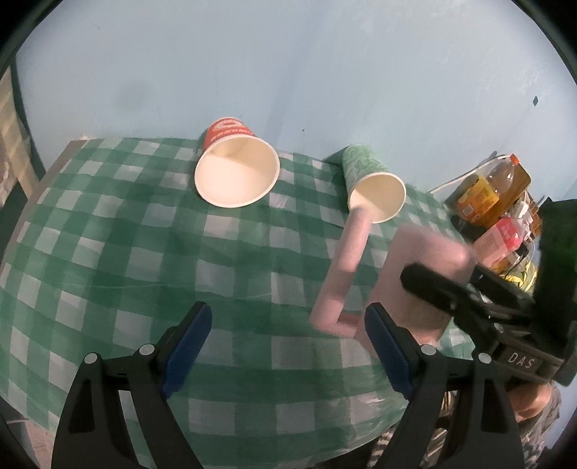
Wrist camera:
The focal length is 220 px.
What's the distance from my viewpoint to the spot at [361, 121]?
~0.312 metres

What's the distance from my viewpoint to the spot at [140, 209]?
~0.198 metres

What's the distance from my viewpoint to the spot at [164, 199]?
~0.215 metres

What's the distance from my viewpoint to the spot at [258, 244]?
~0.226 metres

